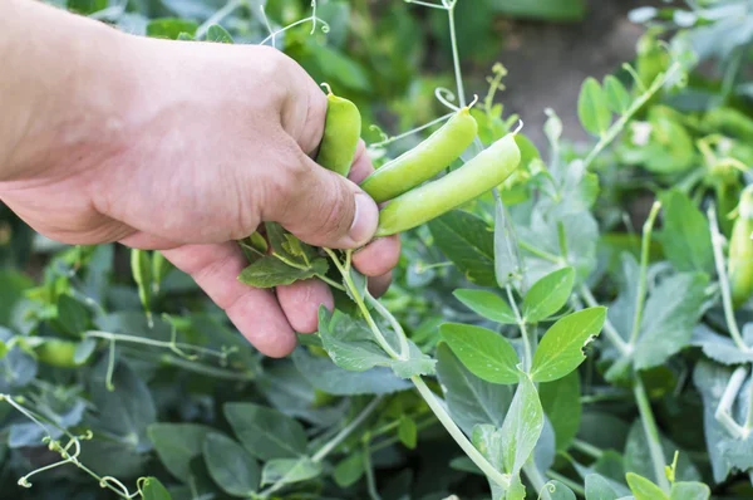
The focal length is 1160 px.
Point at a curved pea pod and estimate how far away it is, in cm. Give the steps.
Pixel: (451, 189)
Opposite edges: (377, 230), (520, 150)
Apparent size = √((520 - 377)² + (230 - 150)²) = 164 px
True size ≈ 6.5 cm
Depth = focal length × true size / apparent size = 1160 × 6.5 / 164 = 46.0 cm
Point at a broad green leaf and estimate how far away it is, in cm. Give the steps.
Pixel: (345, 377)
Opposite edges: (295, 364), (408, 388)
Apparent size = √((408 - 295)² + (388 - 364)²) = 116 px
True size ≈ 5.2 cm
Depth = focal length × true size / apparent size = 1160 × 5.2 / 116 = 52.0 cm
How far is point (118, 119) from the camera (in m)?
0.41
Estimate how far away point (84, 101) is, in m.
0.41
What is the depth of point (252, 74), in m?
0.43
